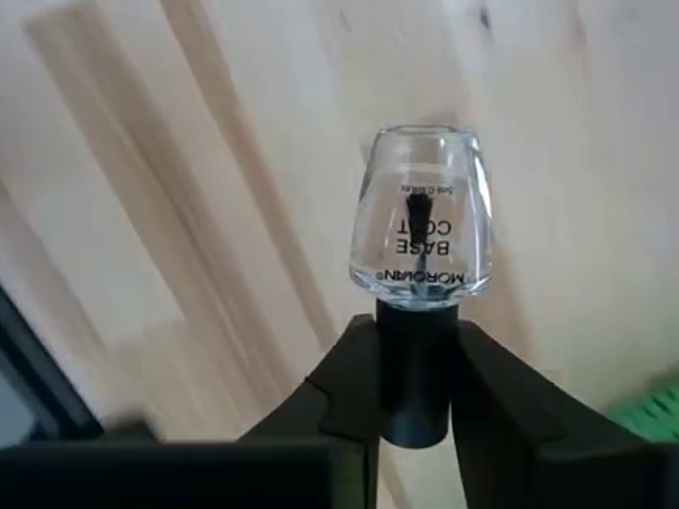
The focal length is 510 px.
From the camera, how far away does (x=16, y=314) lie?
196 millimetres

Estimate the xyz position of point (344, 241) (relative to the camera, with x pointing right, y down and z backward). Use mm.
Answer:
(2, -5, -195)

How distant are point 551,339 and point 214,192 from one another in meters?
0.154

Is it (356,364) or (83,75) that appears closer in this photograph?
(356,364)

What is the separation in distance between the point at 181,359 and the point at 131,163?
80mm

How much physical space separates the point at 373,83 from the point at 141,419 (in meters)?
0.165

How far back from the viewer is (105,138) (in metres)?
0.176

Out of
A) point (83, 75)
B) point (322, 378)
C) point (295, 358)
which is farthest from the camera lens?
point (295, 358)

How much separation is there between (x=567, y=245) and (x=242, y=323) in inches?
5.34

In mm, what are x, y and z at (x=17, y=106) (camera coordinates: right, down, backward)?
(-105, -48, -171)

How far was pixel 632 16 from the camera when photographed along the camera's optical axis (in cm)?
17.3

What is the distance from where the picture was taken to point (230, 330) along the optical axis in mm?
204

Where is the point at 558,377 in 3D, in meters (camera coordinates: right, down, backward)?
(0.100, 0.056, -0.224)

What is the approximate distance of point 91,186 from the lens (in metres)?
0.181

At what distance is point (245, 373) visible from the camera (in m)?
0.212

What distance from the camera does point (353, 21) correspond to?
0.551 feet

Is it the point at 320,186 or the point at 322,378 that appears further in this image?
the point at 320,186

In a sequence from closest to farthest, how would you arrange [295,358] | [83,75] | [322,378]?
[322,378] < [83,75] < [295,358]

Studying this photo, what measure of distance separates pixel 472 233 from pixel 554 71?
12.5 cm

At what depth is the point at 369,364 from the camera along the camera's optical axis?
3.20 inches

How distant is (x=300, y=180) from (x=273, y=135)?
18 millimetres

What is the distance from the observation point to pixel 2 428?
21.3cm
